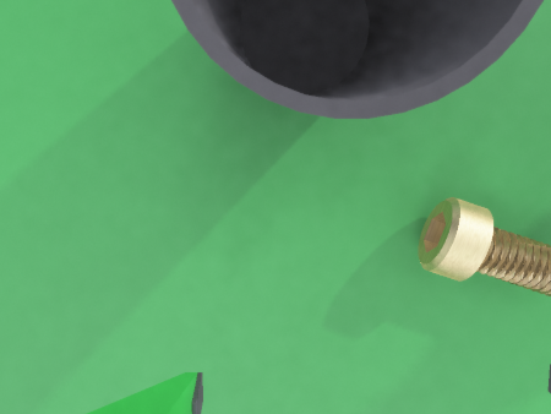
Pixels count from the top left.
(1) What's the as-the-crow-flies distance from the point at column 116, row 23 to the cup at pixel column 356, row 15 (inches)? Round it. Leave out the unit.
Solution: 3
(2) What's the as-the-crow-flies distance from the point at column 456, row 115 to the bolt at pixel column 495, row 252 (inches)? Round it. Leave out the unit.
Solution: 2
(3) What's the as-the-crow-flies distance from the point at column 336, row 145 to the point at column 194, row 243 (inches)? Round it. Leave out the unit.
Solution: 2
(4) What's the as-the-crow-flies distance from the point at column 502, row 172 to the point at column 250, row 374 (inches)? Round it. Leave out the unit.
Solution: 4
